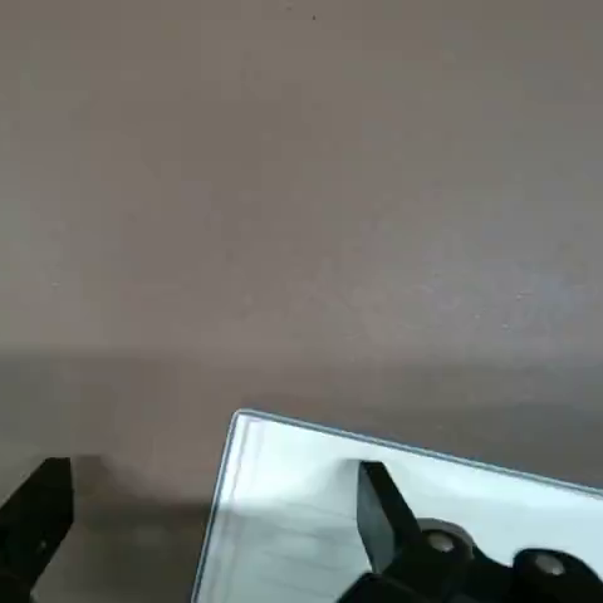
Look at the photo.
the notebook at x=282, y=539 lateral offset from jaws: right 2.0 cm
